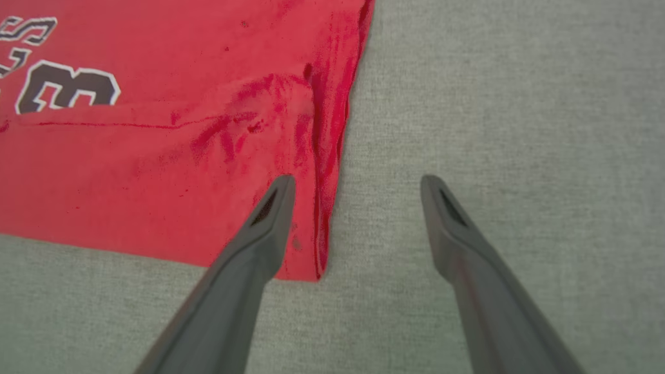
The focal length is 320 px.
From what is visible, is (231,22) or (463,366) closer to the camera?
(463,366)

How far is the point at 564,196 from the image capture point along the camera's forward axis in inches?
5.51

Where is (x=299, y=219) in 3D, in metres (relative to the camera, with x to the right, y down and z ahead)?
(-0.016, 0.015, 0.154)

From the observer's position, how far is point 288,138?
0.528 ft

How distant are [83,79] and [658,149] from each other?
0.330 m

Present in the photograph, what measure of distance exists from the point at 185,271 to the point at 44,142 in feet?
0.426

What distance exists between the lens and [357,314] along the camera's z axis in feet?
0.488

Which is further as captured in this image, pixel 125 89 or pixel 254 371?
pixel 125 89

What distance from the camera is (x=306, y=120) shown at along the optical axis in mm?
160

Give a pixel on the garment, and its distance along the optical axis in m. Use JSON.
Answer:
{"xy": [134, 157], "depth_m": 0.184}

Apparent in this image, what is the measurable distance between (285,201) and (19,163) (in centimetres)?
20.9

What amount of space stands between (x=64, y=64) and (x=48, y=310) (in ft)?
0.520

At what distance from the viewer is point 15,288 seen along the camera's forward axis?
189 mm

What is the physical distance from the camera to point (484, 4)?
168 millimetres

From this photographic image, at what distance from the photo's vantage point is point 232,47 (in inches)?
7.46

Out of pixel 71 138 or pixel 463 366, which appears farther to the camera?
pixel 71 138

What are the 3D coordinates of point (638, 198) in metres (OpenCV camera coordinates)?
(0.141, 0.006, 0.134)

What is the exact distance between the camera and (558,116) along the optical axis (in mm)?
147
